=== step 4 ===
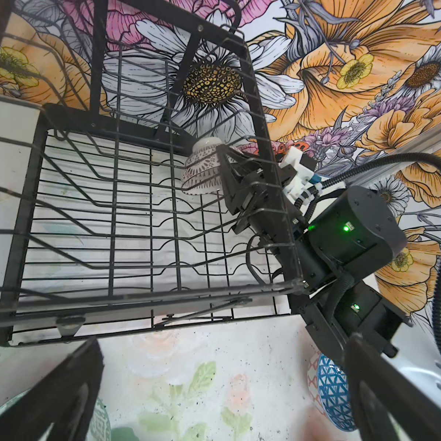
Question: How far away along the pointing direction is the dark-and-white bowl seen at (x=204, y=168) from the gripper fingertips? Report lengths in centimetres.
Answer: 27.4cm

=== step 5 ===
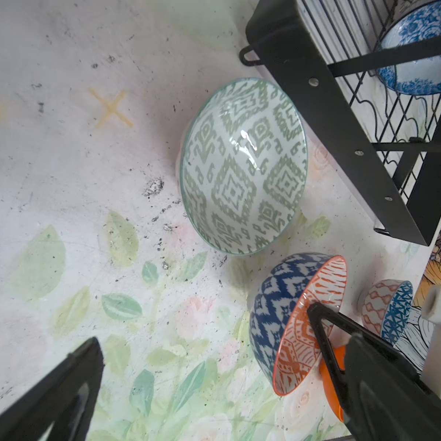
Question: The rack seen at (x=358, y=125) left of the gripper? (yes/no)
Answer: No

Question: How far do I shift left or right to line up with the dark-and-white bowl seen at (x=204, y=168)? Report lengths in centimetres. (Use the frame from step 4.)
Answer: Left by 2.5cm

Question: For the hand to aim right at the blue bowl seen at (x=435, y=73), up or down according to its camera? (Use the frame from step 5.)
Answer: Up

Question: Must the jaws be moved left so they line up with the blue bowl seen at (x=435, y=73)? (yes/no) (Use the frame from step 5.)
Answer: No

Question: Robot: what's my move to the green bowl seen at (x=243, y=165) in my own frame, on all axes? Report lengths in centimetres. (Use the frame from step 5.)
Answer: Right by 2.0cm; up by 2.1cm; forward by 16.2cm

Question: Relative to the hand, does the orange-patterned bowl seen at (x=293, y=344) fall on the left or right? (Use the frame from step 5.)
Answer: Right

